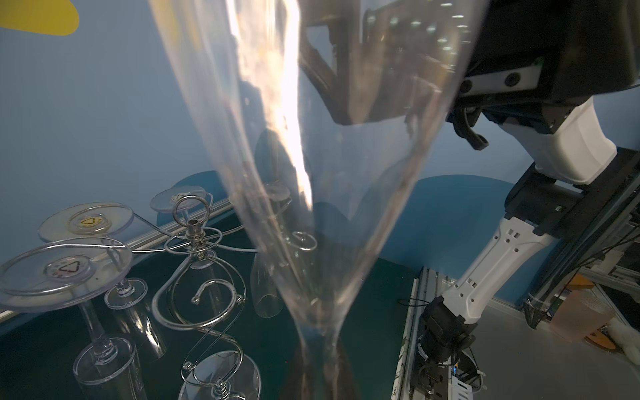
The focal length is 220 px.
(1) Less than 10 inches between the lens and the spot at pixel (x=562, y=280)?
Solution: No.
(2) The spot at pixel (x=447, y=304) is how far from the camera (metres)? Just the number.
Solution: 0.448
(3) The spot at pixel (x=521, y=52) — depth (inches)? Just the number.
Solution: 4.5
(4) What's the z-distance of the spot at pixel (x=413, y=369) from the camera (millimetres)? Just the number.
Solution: 85
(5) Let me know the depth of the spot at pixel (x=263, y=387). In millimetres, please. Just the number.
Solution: 424
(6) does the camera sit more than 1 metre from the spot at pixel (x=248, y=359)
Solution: No.
